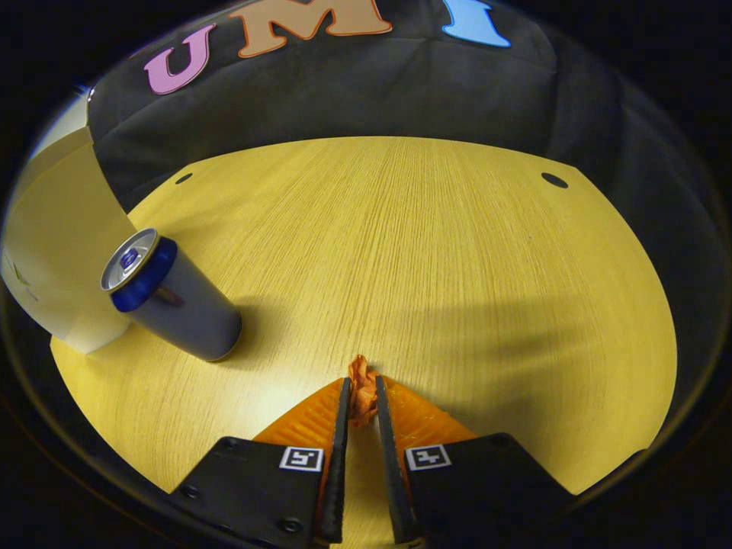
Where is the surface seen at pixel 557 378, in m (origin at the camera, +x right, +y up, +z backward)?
(0.157, -0.089, -0.141)

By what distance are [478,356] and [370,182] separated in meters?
0.29

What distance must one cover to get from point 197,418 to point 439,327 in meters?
0.22

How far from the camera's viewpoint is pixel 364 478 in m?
0.10

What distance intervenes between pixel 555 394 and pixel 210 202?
534mm

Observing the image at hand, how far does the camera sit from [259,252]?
254 mm

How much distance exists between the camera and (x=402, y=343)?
0.18 meters

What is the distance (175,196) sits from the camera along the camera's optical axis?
1.362 ft

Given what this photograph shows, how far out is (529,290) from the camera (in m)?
0.20

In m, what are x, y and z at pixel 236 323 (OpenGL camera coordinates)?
(-0.104, -0.043, -0.179)

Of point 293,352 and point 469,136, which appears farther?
point 469,136

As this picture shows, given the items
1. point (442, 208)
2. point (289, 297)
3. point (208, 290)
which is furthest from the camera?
point (442, 208)

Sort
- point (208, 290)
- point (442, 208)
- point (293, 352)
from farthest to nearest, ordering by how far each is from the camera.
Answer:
point (442, 208) → point (293, 352) → point (208, 290)

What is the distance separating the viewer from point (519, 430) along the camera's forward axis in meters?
0.12

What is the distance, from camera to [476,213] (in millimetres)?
281

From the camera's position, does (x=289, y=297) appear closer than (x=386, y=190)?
Yes

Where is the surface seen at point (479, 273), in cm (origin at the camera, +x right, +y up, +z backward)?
(10.7, 0.4, -21.9)

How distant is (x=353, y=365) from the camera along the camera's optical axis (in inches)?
6.07

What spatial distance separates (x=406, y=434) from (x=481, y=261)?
197mm

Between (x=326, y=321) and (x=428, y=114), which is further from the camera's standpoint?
(x=428, y=114)

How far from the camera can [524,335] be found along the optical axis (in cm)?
17.0

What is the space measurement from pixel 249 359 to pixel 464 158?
48.9 cm

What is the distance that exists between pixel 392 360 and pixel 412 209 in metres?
0.20
